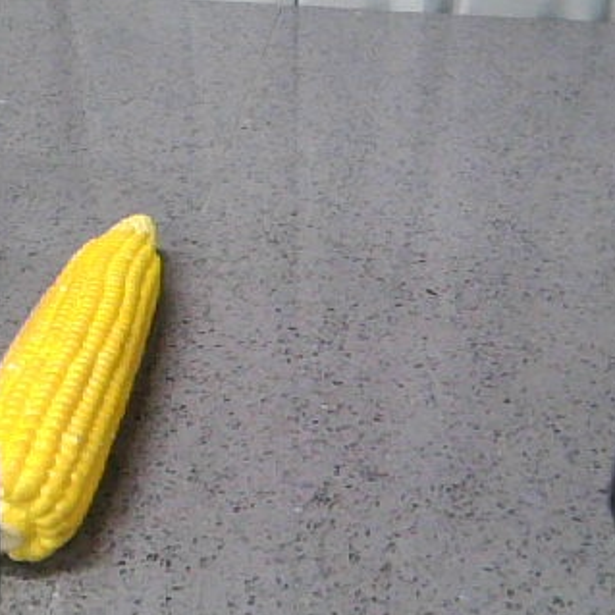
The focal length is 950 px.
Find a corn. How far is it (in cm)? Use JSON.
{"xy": [49, 411], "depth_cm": 32.6}
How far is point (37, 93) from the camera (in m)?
0.63
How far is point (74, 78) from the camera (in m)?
0.65
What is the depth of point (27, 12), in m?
0.75
